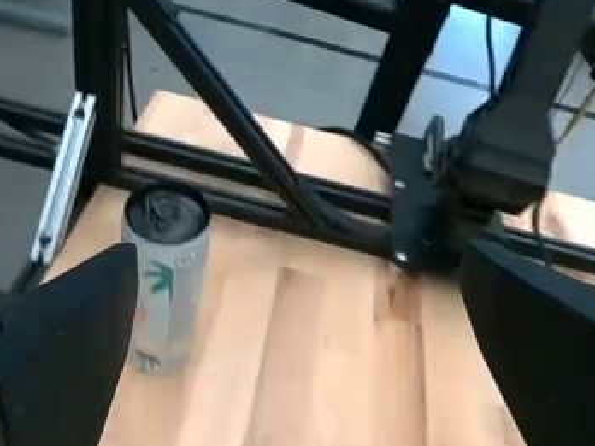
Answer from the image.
i need the depth for the slim cylinder located at 166,277
Answer in inches.
Answer: 13.6
Relative to my gripper, is the slim cylinder located at 166,277 on the left or the right?
Answer: left
